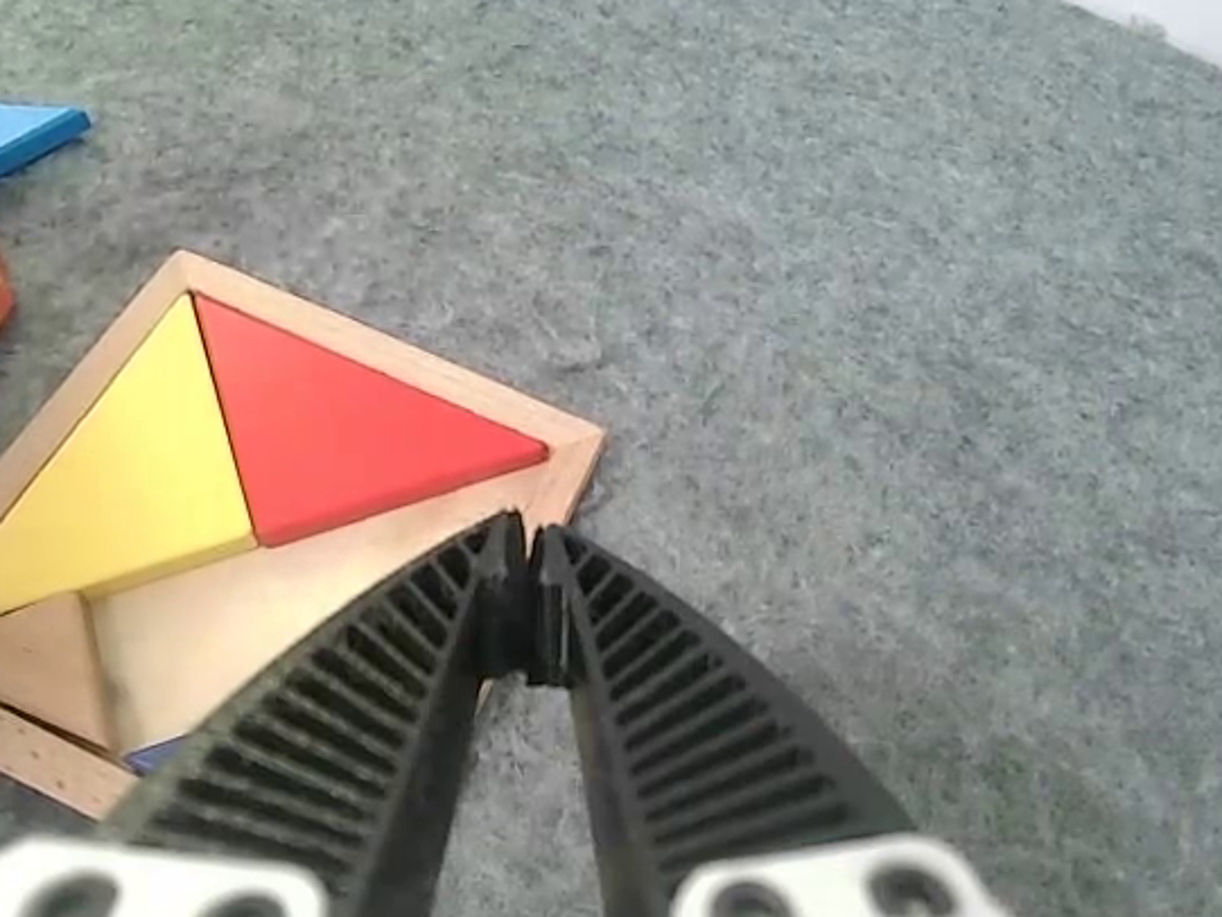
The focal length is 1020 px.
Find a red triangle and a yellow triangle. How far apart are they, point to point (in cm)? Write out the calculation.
Red triangle: pixel (339, 443), depth: about 24.0 cm
Yellow triangle: pixel (138, 500), depth: about 22.8 cm
Offset in the image plane: about 4.3 cm
Depth offset = 24.0 - 22.8 = 1.2 cm
Total distance = sqrt(offset in the image plane^2 + depth offset^2) = sqrt(4.3^2 + 1.2^2) = 4.5 cm
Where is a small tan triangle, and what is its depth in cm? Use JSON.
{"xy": [28, 658], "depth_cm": 20.9}
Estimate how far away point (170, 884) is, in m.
0.073
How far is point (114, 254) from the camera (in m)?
0.269
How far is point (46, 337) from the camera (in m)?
0.255
